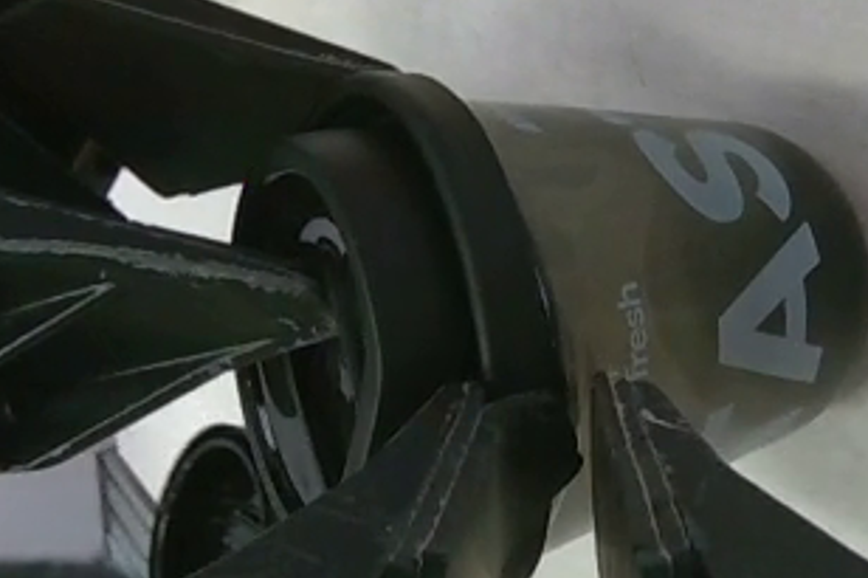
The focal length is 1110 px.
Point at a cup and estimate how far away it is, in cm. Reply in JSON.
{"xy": [742, 280], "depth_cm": 18.4}
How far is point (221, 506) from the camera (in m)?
0.428
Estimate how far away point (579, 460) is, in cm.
15.4
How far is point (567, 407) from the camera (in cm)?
15.0
